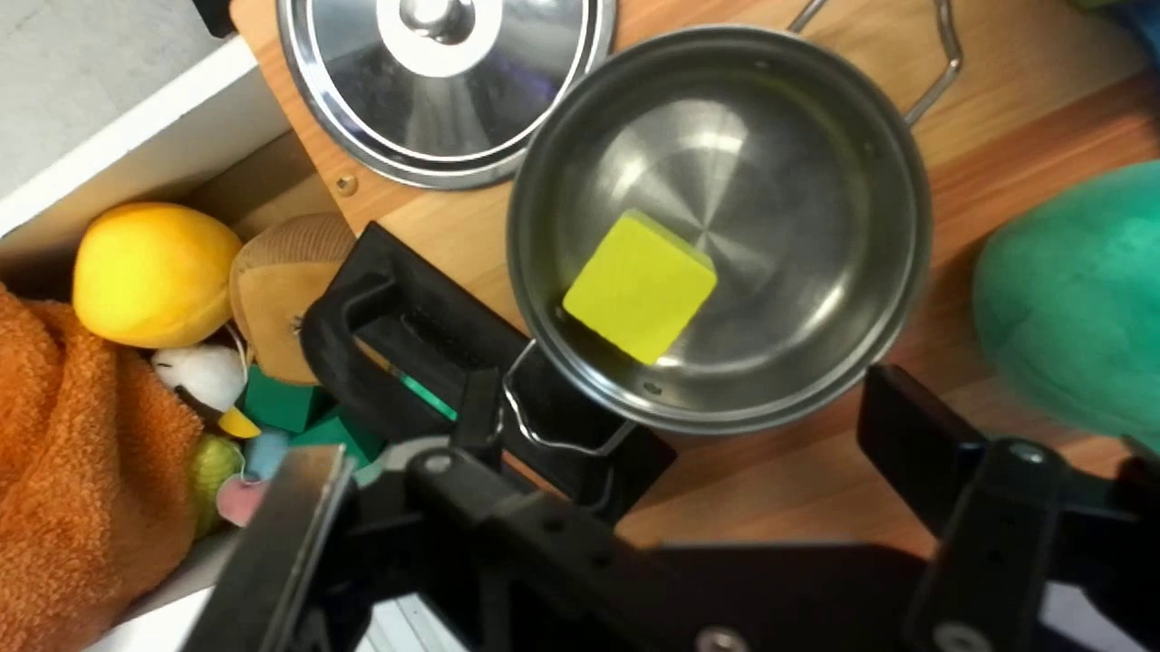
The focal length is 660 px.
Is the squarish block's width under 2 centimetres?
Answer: no
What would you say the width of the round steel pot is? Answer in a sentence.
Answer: A grasp on the round steel pot requires a jaw opening of about 11.4 centimetres.
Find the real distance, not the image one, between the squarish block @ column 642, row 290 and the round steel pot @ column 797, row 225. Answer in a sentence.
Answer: The squarish block and the round steel pot are 5.4 centimetres apart.
